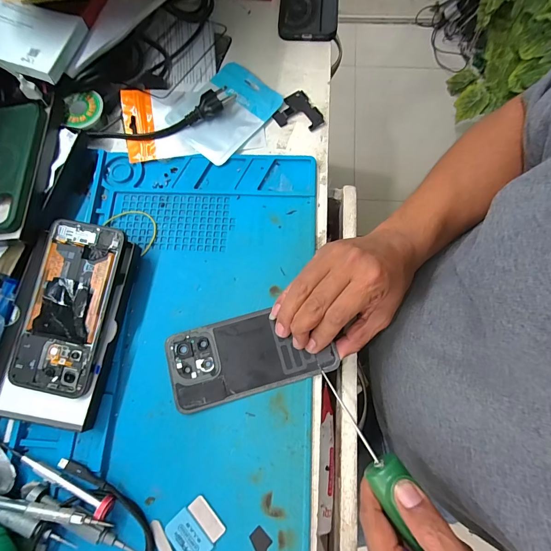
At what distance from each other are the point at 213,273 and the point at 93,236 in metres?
0.120

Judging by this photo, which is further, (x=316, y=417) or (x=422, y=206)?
(x=422, y=206)

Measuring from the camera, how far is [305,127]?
375mm

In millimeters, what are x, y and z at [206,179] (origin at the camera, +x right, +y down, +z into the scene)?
(-78, -109, 362)

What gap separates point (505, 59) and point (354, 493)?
1.389 metres

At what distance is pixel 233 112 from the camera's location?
383 mm

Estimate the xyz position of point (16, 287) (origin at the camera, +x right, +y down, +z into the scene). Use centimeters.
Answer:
(-25.8, 1.2, 31.6)

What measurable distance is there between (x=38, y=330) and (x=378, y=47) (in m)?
1.612

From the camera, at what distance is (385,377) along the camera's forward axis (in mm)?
342

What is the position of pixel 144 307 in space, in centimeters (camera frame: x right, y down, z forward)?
(-13.4, 3.3, 32.4)

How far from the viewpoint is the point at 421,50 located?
131.6 centimetres

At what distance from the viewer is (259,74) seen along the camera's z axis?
40.6 cm

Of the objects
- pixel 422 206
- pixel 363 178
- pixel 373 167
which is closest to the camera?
pixel 422 206

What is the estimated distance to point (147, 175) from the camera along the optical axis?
367 mm

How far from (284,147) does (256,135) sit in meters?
0.036

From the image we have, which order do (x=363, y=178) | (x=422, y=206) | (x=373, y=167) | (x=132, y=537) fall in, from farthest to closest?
(x=373, y=167)
(x=363, y=178)
(x=422, y=206)
(x=132, y=537)

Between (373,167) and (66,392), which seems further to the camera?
(373,167)

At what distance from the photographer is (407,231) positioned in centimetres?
32.3

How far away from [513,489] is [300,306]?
0.644 feet

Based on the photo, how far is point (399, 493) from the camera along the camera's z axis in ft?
0.797

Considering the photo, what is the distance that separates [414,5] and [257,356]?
5.437ft

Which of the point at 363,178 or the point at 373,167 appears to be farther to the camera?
the point at 373,167

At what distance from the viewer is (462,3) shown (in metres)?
1.197
